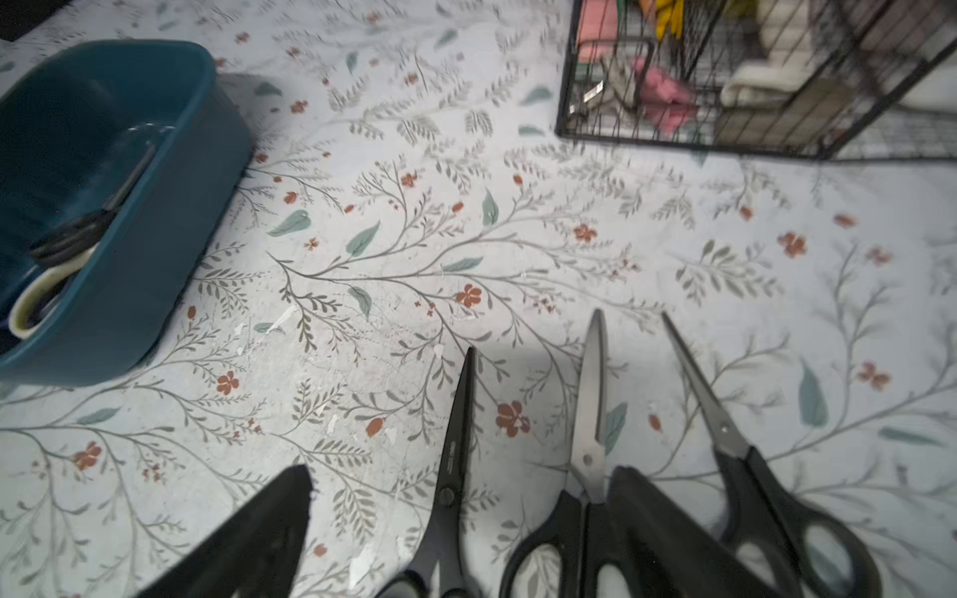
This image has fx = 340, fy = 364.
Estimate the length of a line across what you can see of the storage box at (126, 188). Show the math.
Actual span ~ 23.4 cm
Edge pixels: (126, 40), (126, 372)
Span in pixels = 372 - 40 = 332 px
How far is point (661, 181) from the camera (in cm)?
24.4
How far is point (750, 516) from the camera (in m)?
0.16
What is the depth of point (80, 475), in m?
0.20
